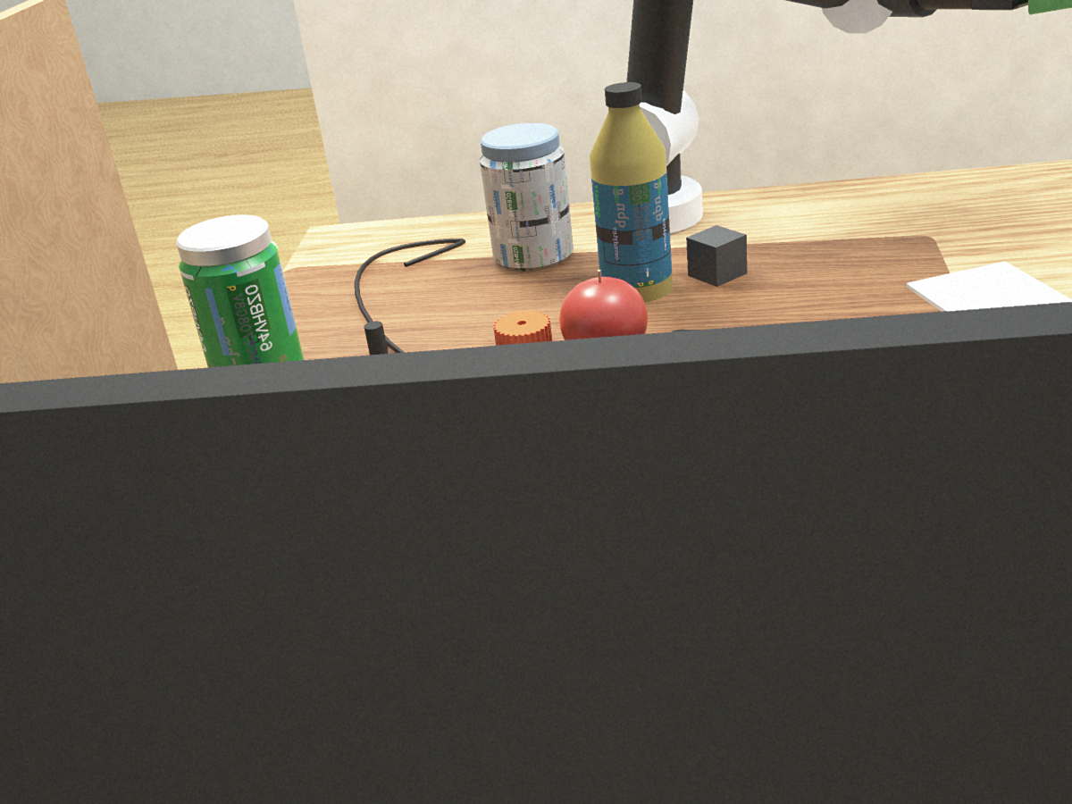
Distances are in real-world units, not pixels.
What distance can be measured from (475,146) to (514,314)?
491 mm

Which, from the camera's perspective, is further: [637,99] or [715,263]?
[715,263]

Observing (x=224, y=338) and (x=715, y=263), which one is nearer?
(x=224, y=338)

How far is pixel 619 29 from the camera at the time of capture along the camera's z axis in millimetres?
1286

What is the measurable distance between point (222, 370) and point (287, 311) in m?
0.50

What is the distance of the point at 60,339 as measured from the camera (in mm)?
1089

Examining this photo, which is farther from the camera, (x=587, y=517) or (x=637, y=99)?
(x=637, y=99)

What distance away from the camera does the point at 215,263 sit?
79.4cm

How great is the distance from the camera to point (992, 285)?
92.5 centimetres

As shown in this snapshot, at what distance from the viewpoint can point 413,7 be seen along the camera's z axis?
1.28 m

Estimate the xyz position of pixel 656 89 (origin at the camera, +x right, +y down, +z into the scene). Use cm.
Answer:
(11.3, -29.3, 104.9)

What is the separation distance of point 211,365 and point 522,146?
348mm

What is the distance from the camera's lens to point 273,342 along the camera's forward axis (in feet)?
2.74

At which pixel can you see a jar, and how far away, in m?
[238, 292], 0.804 m

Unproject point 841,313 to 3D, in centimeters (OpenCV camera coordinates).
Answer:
(25.2, -7.3, 92.0)

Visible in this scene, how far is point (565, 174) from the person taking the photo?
104.5cm

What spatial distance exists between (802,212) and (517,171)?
1.004 feet

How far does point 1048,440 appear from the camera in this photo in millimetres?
334
